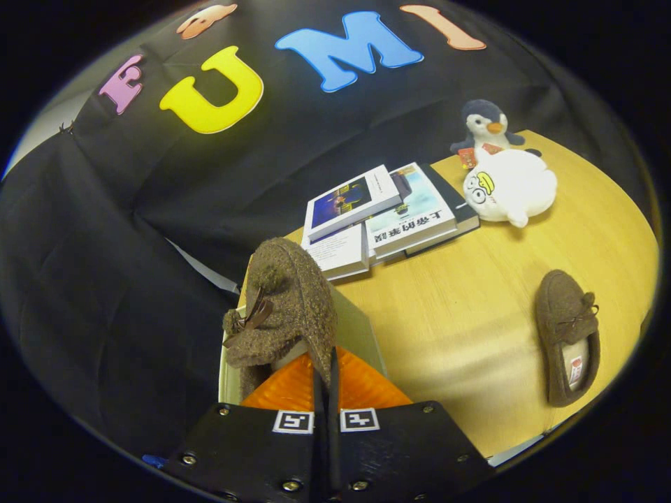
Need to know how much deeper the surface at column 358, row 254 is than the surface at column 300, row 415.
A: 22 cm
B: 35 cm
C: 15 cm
B

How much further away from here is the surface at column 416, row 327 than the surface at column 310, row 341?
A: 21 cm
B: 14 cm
A

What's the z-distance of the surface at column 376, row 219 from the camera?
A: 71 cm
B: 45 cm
B

